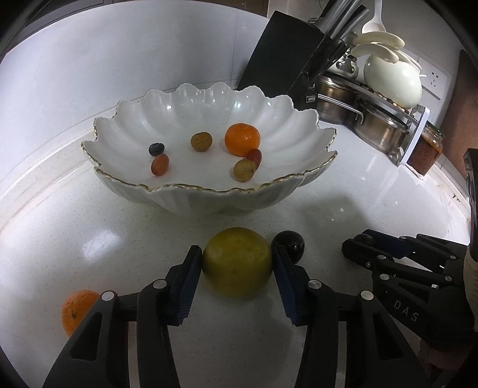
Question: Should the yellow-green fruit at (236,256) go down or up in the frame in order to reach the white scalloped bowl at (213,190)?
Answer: Up

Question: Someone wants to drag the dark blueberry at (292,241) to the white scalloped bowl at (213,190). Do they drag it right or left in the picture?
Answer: Left

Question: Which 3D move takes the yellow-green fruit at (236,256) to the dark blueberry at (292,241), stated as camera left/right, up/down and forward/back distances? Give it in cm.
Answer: Right: 4.3 centimeters, then up: 0.1 centimeters, then forward: 3.2 centimeters

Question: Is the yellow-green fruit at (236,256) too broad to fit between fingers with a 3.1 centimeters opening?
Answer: Yes

